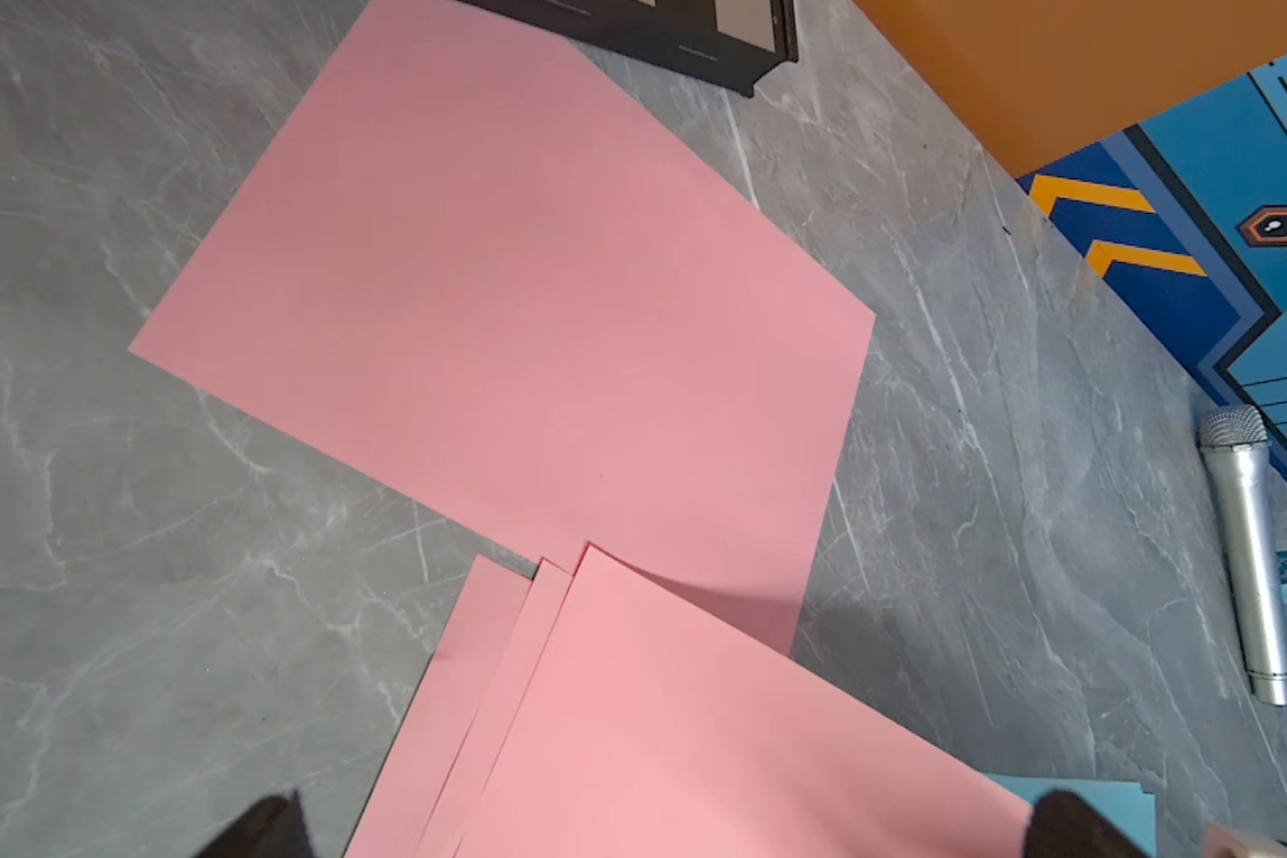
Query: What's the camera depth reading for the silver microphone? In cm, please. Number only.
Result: 63.4
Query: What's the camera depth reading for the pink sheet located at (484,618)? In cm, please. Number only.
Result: 29.0
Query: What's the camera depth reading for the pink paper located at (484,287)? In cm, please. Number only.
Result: 31.2
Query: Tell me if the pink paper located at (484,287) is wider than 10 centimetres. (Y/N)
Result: Y
